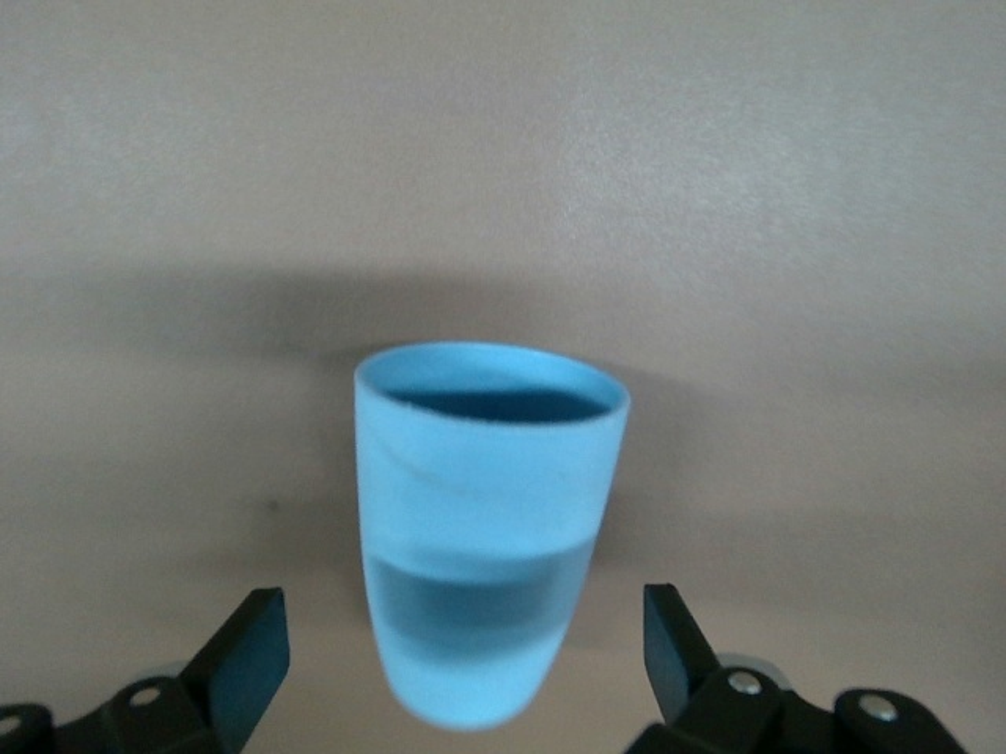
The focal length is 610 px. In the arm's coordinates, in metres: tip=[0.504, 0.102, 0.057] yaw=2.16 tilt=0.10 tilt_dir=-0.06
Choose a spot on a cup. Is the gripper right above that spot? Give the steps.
Cup: at (480, 550)
Spot straight below the gripper: (469, 587)
Gap right in the image ≈ 0.003 m
Gap up in the image ≈ 0.012 m
Image right, in the arm's axes = (cos(yaw), sin(yaw)) = (cos(2.16), sin(2.16)) = (-0.556, 0.831)
Image up, in the arm's axes = (-sin(yaw), cos(yaw)) = (-0.831, -0.556)
Move = gap right × image right + gap up × image up = 0.003 × (-0.556, 0.831) + 0.012 × (-0.831, -0.556) = (-0.012, -0.004) m
New position = tip + move = (0.504, 0.102) + (-0.012, -0.004) = (0.492, 0.098) m
Distance to move = √((-0.012)² + (-0.004)²) = 0.013 m
Lined up (within 0.02 m)? 0.013 < 0.02, so yes
